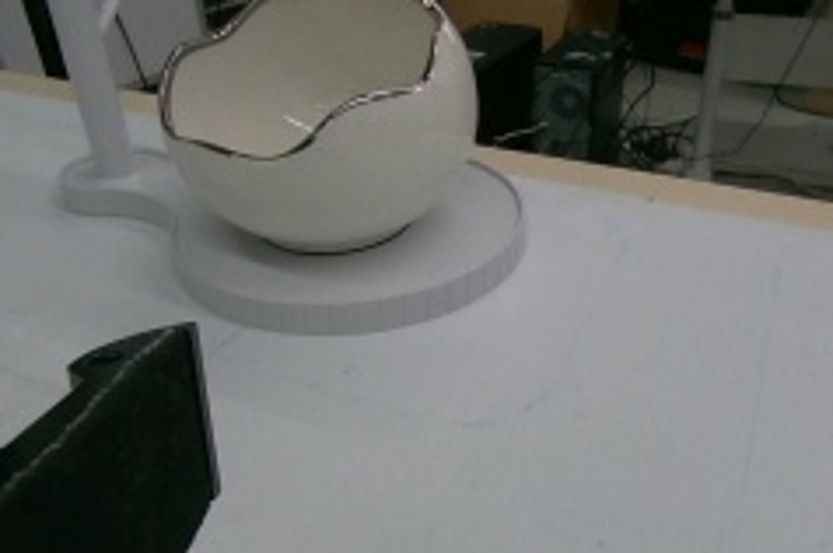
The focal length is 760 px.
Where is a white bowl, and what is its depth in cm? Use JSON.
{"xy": [348, 173], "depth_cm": 28.7}
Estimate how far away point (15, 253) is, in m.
0.364
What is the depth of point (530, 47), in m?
1.790
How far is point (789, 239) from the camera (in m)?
0.373
